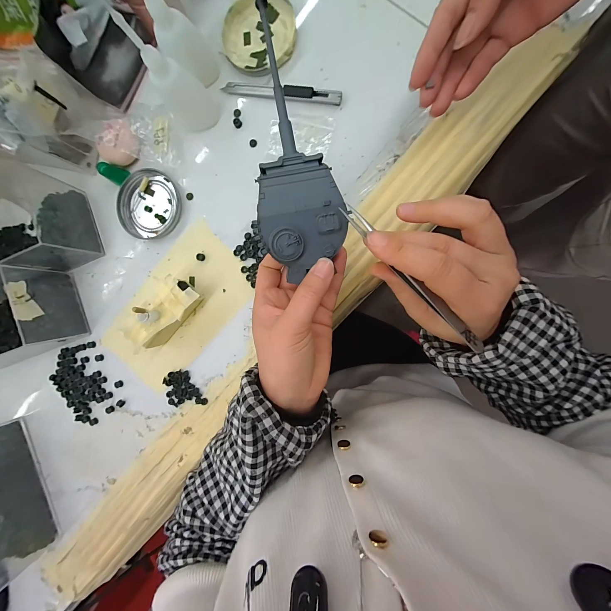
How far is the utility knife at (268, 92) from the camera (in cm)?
27.6
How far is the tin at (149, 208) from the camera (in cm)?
31.1
